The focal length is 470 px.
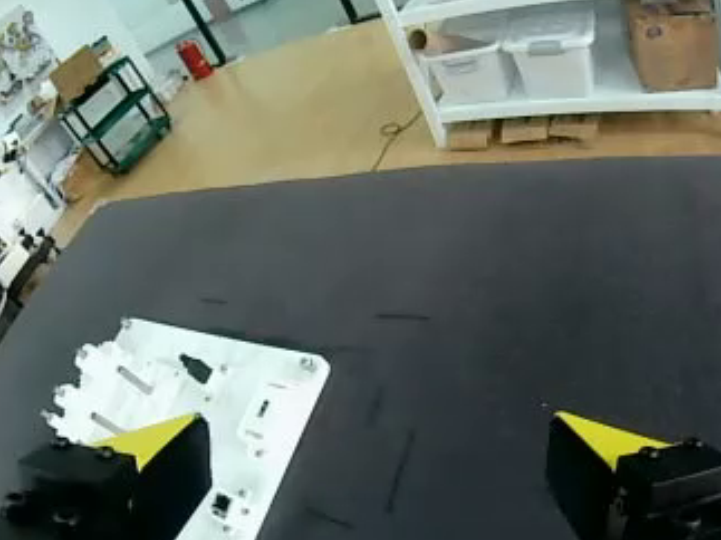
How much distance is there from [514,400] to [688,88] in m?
1.376

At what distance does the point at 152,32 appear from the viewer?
3.493 m

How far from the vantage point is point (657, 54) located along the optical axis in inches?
42.72

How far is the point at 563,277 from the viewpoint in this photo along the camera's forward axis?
0.326 m

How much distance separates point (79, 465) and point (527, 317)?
0.302m

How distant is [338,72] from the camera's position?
2.496m

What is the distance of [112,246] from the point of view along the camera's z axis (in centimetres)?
70.0

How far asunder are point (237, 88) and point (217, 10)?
33.23 inches

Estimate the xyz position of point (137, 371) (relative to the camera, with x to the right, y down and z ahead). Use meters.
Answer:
(-0.235, 0.106, 0.450)

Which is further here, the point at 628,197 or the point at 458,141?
the point at 458,141

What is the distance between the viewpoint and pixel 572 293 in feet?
1.028

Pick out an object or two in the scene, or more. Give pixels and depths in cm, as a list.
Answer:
- board (271, 409): 32.4 cm

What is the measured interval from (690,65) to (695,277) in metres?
1.237

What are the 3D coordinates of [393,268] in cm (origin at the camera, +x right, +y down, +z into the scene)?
(2.8, -0.1, 40.5)

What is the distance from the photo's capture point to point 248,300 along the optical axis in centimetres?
46.1

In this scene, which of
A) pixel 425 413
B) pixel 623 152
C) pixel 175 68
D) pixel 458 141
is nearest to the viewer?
pixel 425 413

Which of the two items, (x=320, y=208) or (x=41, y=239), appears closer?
(x=320, y=208)

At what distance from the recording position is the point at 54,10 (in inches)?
113.65
